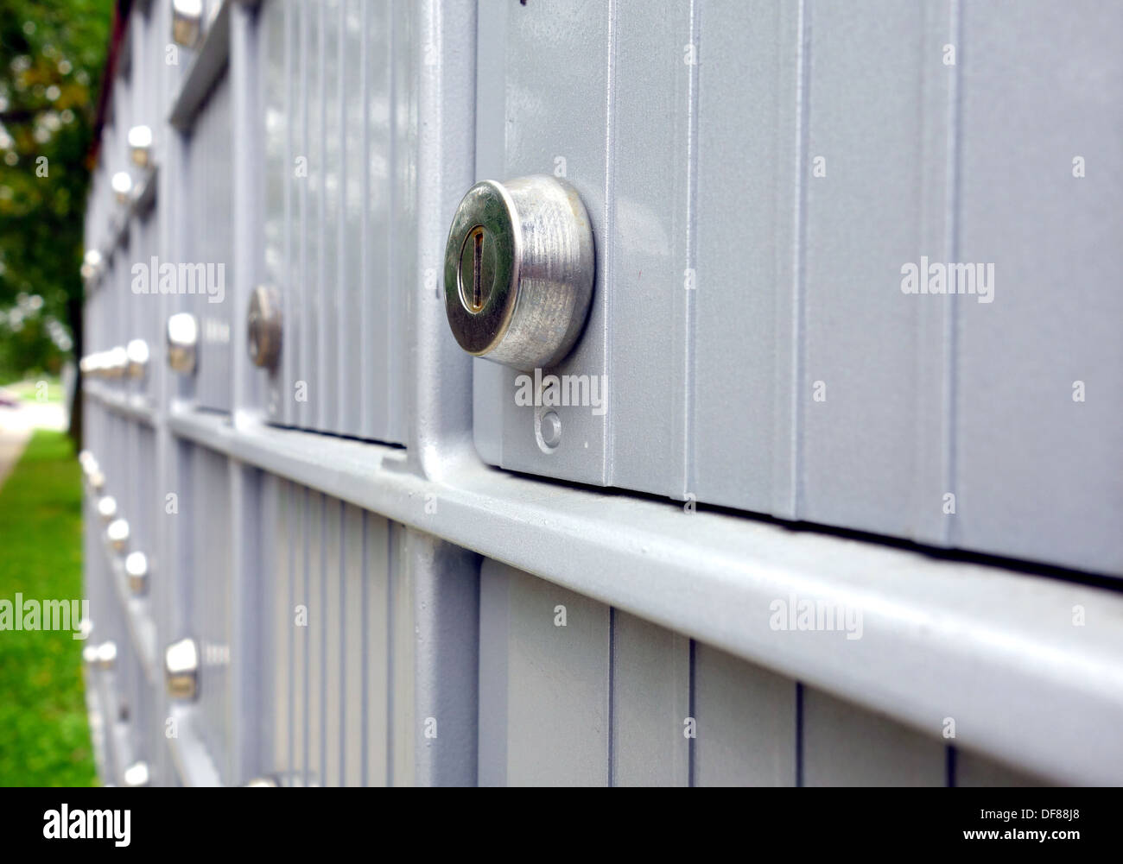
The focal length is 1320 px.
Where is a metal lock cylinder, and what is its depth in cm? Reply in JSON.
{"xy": [519, 272], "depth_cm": 13.5}
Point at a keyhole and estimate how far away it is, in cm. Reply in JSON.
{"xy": [476, 269], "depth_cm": 14.4}
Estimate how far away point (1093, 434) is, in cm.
9.6
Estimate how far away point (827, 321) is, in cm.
11.2
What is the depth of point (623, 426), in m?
0.14
